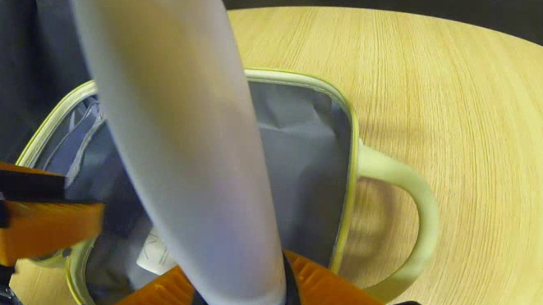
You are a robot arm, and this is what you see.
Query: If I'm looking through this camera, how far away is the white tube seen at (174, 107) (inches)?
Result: The depth is 2.6 inches.
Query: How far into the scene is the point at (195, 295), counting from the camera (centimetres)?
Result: 10.1 centimetres from the camera.
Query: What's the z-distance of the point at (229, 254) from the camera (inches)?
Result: Around 3.4 inches.
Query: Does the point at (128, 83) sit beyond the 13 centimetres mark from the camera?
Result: no
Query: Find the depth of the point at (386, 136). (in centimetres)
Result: 28.3 centimetres from the camera.
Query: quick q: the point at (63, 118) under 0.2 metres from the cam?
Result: no
